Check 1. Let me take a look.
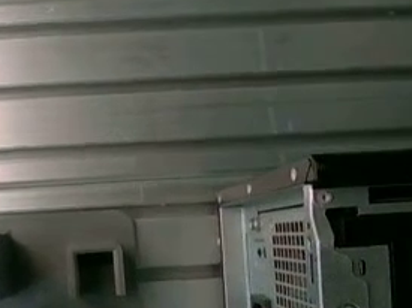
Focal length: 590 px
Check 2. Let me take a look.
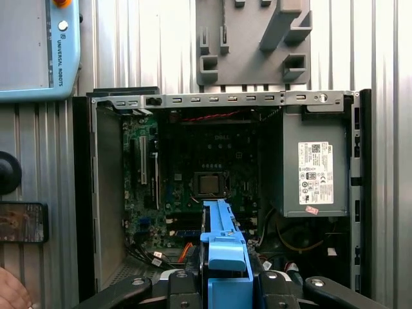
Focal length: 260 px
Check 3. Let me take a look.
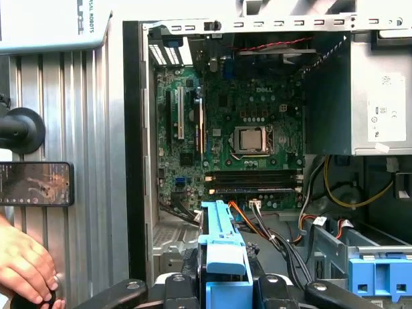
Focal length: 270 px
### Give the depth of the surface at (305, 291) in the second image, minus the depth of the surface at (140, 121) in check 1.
-27.1 cm

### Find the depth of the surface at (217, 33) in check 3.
29.5 cm

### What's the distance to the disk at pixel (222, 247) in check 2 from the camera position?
13.0 cm

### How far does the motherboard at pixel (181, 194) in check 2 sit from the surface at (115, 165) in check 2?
12.4 cm

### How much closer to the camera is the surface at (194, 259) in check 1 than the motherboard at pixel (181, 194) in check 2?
9.2 cm

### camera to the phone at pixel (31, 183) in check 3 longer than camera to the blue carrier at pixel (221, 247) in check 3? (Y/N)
Y

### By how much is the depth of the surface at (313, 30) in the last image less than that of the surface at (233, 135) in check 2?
16.9 cm

